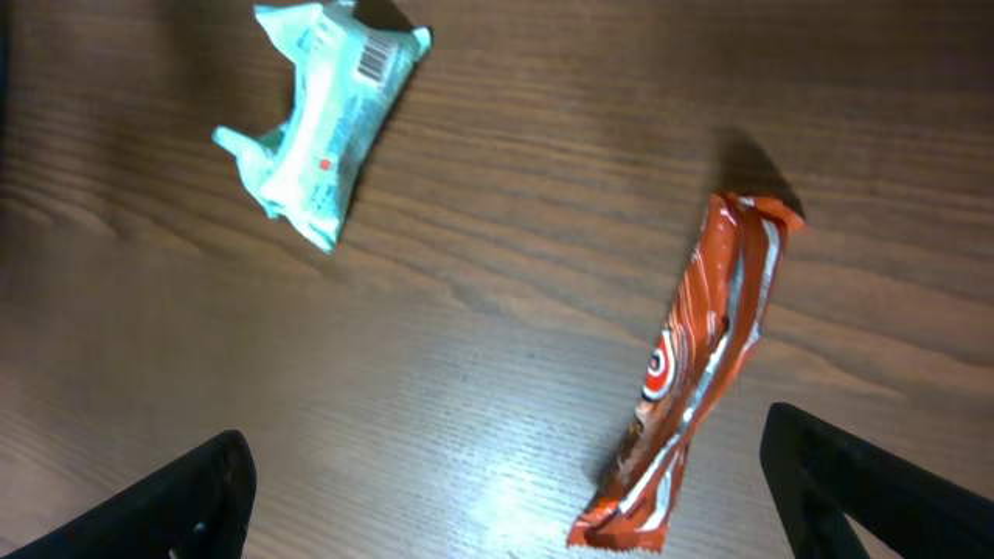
Relative to the gripper, the teal packet at (353, 61) is on the left.
The gripper's remaining advance to be level with the teal packet at (353, 61) is 7.4 in.
The lateral move that lines the hand up with the orange wrapper at (709, 336) is 3.4 in right.
For the fingertips to be even with the orange wrapper at (709, 336), the arm must advance 4.1 in.
The TCP, moving up or down in the tool frame to center on the teal packet at (353, 61), needs to go 2.6 in up.
